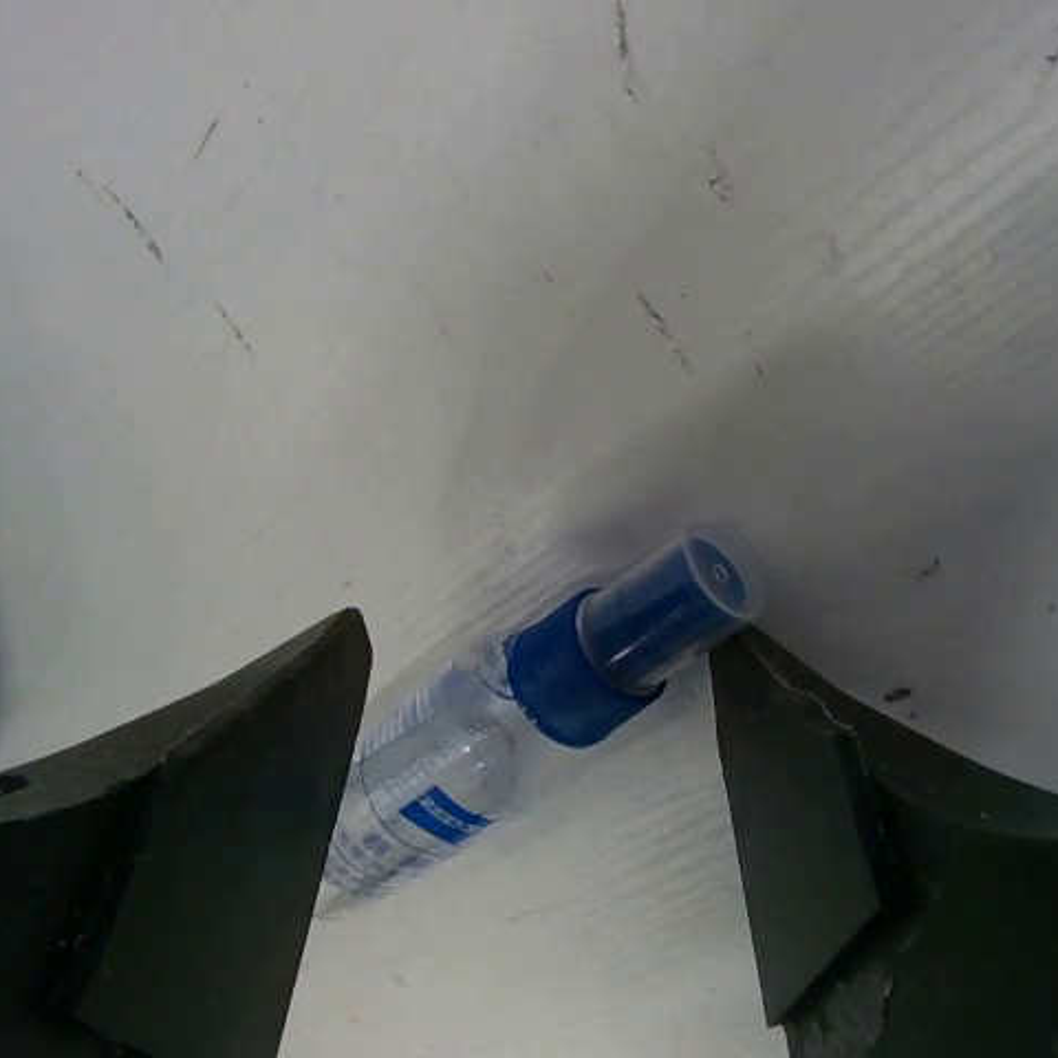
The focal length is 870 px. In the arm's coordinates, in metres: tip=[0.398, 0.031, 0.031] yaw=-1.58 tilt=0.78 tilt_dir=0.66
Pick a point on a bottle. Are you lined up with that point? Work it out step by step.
Bottle: pixel (490, 732)
Spot straight below the gripper: (539, 638)
Gap right in the image ≈ -0.010 m
Gap up in the image ≈ -0.020 m
Image right, in the arm's axes = (cos(yaw), sin(yaw)) = (cos(-1.58), sin(-1.58)) = (-0.009, -1.000)
Image up, in the arm's axes = (-sin(yaw), cos(yaw)) = (1.000, -0.009)
Move = gap right × image right + gap up × image up = -0.010 × (-0.009, -1.000) + (-0.020) × (1.000, -0.009) = (-0.020, 0.010) m
Goal = tip + move = (0.398, 0.031) + (-0.020, 0.010) = (0.378, 0.041) m
Length of the move = √((-0.020)² + 0.010²) = 0.022 m
Lined up (within 0.02 m)? 0.022 ≥ 0.02, so no
